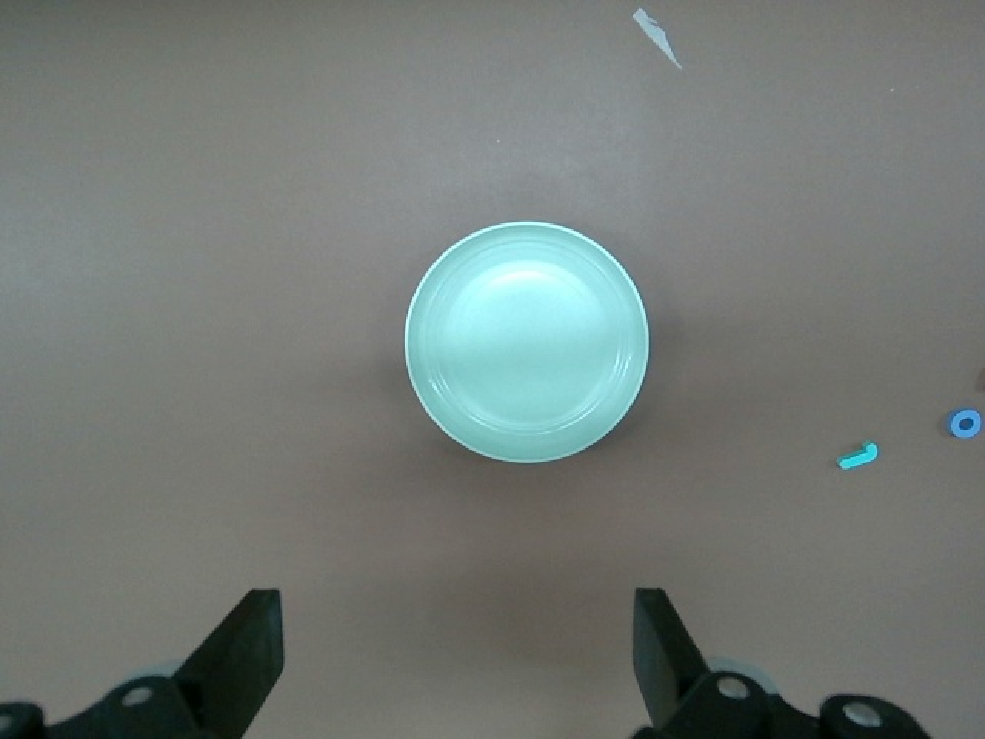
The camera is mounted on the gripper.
Input: Are the gripper fingertips closer than 60 centimetres to the green plate at x=528, y=344?
a. No
b. Yes
Output: b.
